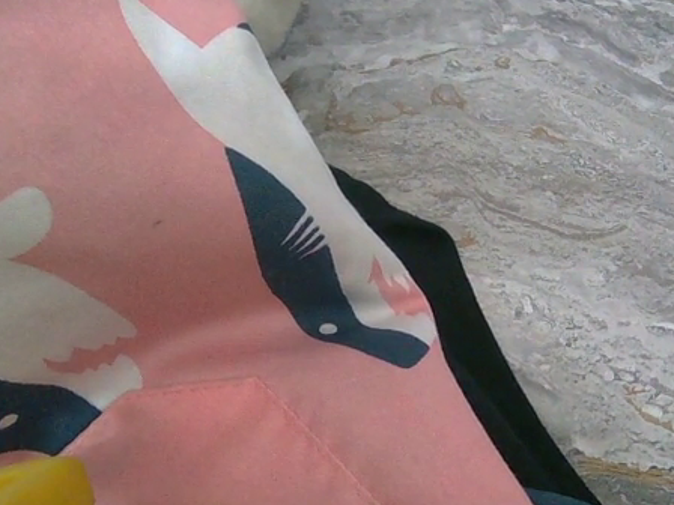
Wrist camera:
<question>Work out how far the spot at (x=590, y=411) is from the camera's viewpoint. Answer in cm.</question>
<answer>15.4 cm, roughly.</answer>
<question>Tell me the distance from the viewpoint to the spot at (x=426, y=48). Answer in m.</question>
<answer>Roughly 0.259 m.</answer>
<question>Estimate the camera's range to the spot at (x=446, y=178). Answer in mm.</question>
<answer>Its depth is about 210 mm.</answer>
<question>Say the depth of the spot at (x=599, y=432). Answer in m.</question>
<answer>The depth is 0.150 m.</answer>
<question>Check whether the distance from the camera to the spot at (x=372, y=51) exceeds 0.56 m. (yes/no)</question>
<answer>no</answer>
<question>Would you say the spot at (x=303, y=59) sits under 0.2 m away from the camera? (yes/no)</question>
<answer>no</answer>
